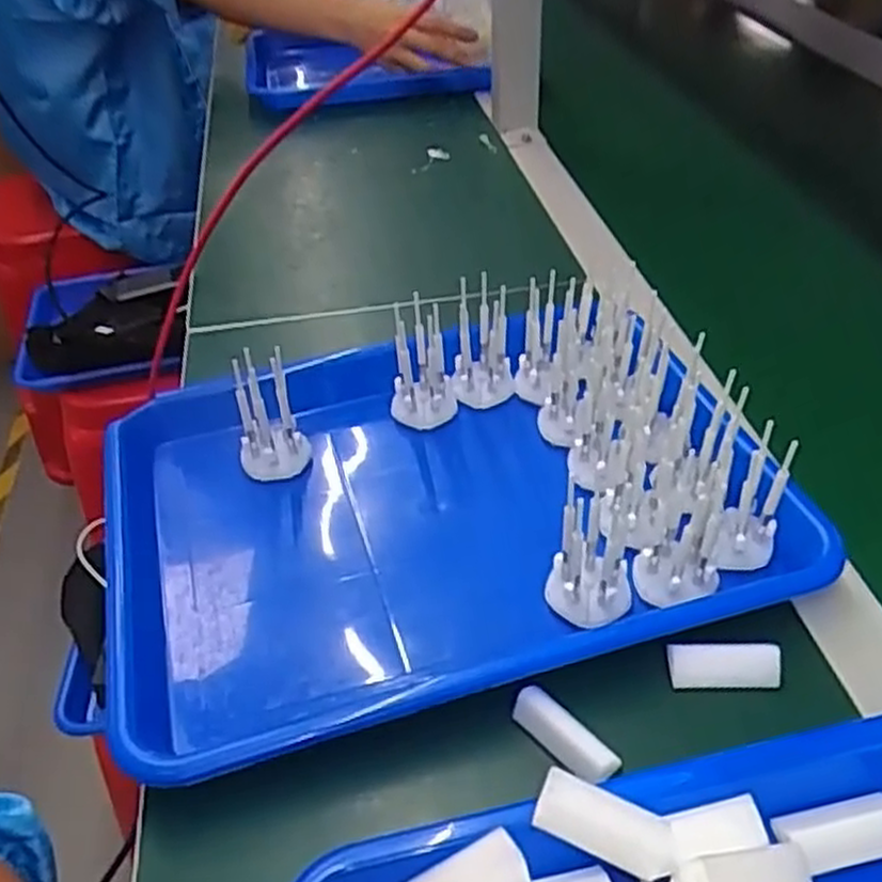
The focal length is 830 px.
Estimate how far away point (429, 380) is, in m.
0.471
